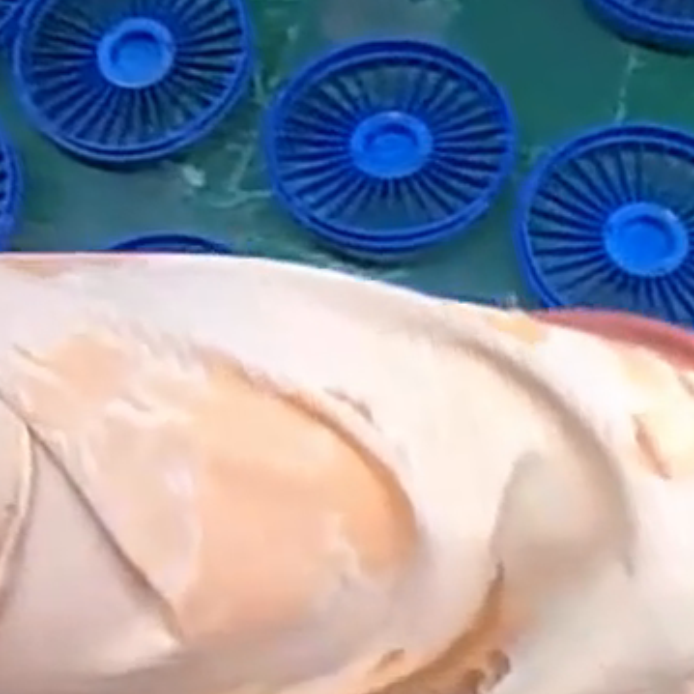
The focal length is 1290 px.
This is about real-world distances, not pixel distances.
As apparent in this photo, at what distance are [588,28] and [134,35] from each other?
0.169 metres

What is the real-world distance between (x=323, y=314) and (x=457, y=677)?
0.077 metres

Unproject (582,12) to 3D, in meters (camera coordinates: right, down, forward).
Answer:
(0.088, -0.124, 0.482)

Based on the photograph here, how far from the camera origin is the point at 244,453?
0.209m

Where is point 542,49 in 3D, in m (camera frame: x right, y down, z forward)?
(0.073, -0.110, 0.481)

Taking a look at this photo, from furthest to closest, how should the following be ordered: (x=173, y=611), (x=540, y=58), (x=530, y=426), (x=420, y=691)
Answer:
(x=540, y=58), (x=420, y=691), (x=530, y=426), (x=173, y=611)

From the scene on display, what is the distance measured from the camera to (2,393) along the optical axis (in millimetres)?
195

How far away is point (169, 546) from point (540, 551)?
2.86 inches

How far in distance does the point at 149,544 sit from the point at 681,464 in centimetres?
9.2

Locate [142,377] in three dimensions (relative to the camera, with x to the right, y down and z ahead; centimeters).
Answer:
(-3.2, 0.5, 20.5)

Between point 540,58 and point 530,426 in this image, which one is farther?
point 540,58

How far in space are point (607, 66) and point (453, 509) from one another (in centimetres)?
30.3

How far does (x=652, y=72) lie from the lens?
1.559 ft

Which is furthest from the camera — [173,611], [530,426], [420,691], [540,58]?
[540,58]

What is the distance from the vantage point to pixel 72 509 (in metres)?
0.197

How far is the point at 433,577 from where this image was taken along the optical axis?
0.217 m

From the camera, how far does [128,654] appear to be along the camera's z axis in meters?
0.205

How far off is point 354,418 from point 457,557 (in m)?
0.030

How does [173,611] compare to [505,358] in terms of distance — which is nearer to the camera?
[173,611]

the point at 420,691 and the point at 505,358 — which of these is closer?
the point at 505,358

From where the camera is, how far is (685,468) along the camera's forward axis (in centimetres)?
22.1

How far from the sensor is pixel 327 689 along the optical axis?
22.8 centimetres

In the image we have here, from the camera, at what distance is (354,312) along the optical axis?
22.8 centimetres
